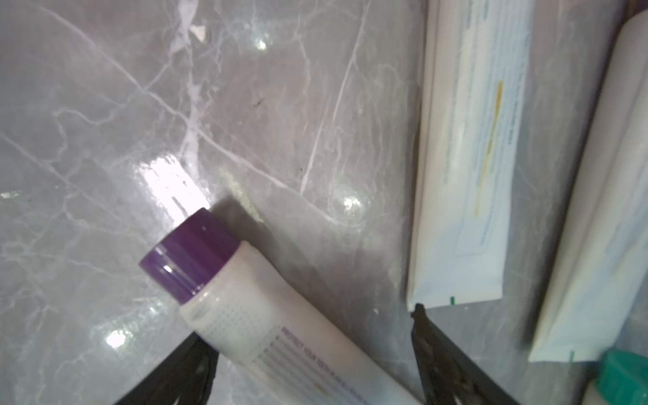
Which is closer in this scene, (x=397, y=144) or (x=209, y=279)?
(x=209, y=279)

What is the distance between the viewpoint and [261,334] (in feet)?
0.256

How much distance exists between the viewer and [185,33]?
0.090 meters

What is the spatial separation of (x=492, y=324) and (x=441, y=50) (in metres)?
0.129

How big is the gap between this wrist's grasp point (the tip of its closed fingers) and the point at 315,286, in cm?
1.7

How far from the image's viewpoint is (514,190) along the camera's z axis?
0.370 ft

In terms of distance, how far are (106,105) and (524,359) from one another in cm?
23.4

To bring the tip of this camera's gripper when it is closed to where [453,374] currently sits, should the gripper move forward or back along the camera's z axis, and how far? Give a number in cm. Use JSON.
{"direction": "back", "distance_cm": 2.6}

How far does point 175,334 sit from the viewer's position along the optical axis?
0.105 meters

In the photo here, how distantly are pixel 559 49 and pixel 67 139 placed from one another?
0.717 ft

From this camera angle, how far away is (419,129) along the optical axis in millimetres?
104

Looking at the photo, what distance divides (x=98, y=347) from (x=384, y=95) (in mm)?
166

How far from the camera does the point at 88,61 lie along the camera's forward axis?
0.088 metres

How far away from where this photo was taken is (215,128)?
0.313ft

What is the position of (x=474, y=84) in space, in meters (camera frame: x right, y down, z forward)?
(0.057, -0.038, 0.082)

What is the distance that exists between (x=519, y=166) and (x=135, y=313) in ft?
0.628

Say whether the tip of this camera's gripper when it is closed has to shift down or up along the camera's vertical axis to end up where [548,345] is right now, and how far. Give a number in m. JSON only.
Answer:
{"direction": "down", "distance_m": 0.019}

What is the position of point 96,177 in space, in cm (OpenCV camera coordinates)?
(-9.1, -0.8, 9.3)

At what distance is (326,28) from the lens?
95 millimetres

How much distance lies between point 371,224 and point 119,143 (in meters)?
0.112

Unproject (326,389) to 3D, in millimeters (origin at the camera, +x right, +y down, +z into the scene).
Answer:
(4, 67, 84)

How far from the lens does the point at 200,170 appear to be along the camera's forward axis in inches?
3.82

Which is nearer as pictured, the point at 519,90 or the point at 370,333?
the point at 519,90

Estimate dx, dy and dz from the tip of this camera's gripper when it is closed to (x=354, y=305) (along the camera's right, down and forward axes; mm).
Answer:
(18, -1, 16)
